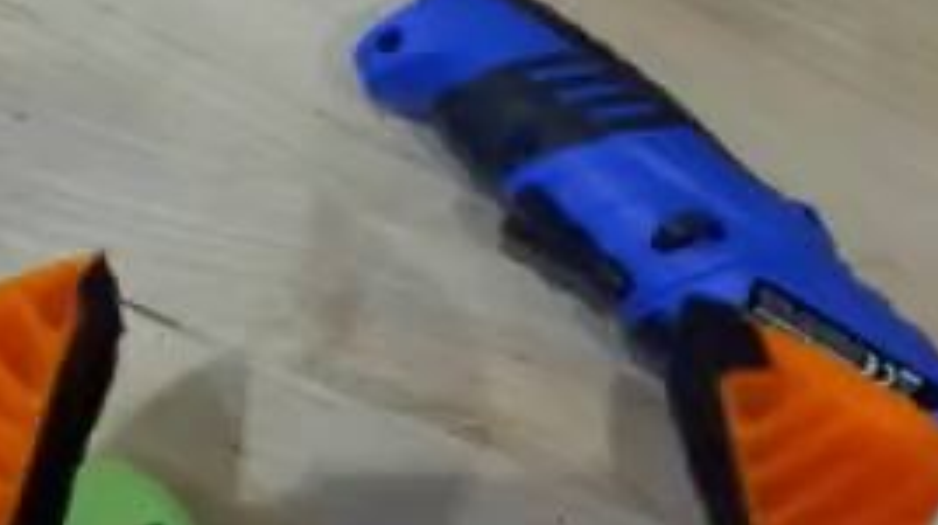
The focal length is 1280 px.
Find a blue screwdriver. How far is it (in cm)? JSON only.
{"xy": [638, 159], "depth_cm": 29.8}
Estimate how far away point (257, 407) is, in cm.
31.5
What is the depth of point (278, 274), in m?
0.32
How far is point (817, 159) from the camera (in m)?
0.34
